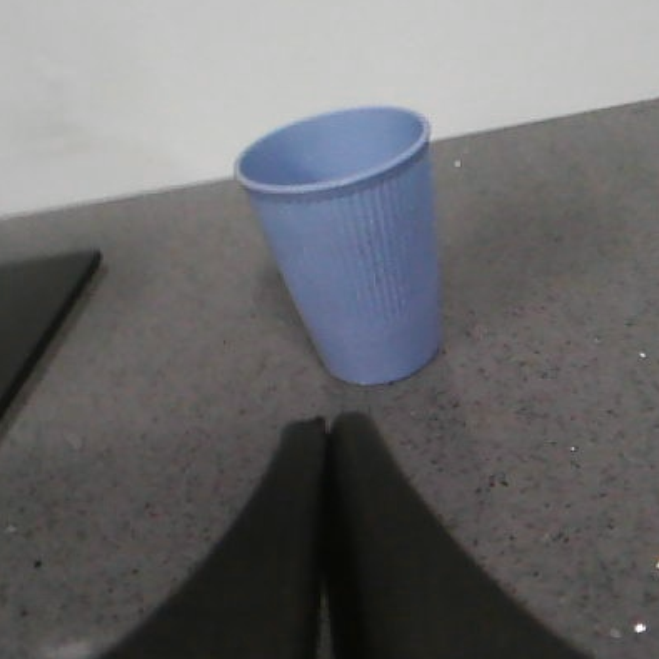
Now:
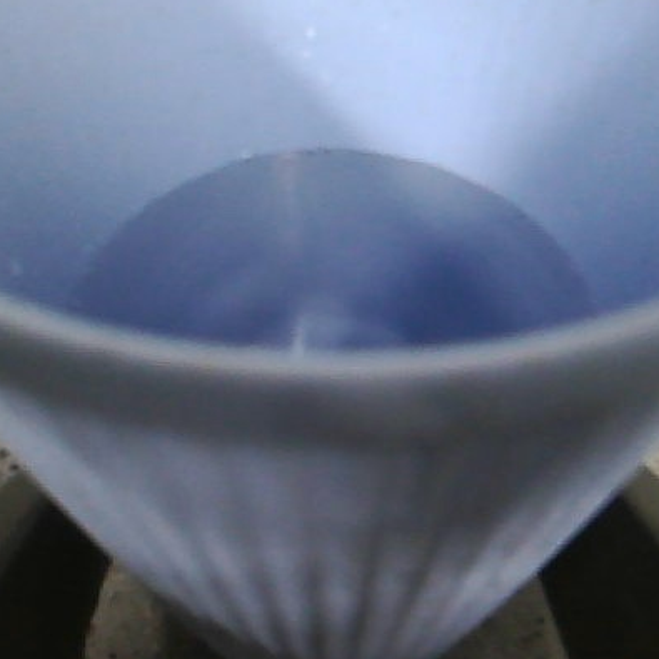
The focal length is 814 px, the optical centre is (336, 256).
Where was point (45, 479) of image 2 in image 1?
[290, 268]
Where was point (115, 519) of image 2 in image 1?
[306, 271]
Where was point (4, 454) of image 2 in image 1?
[265, 357]
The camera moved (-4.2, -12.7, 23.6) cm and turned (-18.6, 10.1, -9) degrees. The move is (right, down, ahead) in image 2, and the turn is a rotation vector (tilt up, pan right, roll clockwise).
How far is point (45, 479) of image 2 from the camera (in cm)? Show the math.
In image 1: (290, 268)
Lens distortion: small
With the camera's turn undone = (290, 268) rotated by (18.6, -10.1, 9) degrees = (157, -28)
Disparity in y = -28 - 479 = -507 px
Pixels from centre = -28 - 256 = -284 px
Depth = (focal length × move down - pixels from centre × move ahead) / disparity = (814 × (-12.7) - (-284) × 23.6) / (-507) = (-10337.8 - (-6702.4)) / (-507) = -3635.4 / (-507) = 7.2 cm
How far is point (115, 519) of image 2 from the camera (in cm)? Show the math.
In image 1: (306, 271)
Lens distortion: small
With the camera's turn undone = (306, 271) rotated by (18.6, -10.1, 9) degrees = (174, -21)
Disparity in y = -21 - 519 = -540 px
Pixels from centre = -21 - 256 = -277 px
Depth = (focal length × move down - pixels from centre × move ahead) / disparity = (814 × (-12.7) - (-277) × 23.6) / (-540) = (-10337.8 - (-6537.2)) / (-540) = -3800.6 / (-540) = 7.0 cm
